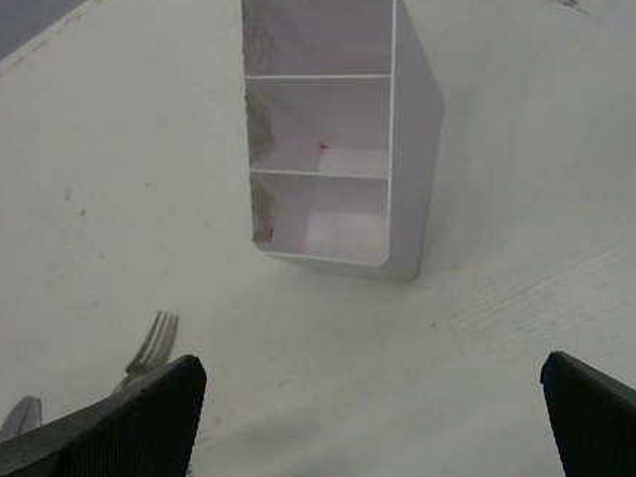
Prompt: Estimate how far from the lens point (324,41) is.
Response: about 37.8 cm

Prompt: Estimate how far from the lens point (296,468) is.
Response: about 40.7 cm

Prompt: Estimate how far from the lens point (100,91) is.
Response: about 56.9 cm

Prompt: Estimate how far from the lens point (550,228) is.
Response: about 37.2 cm

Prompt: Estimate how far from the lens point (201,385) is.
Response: about 14.9 cm

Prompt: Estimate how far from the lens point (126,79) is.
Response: about 55.8 cm

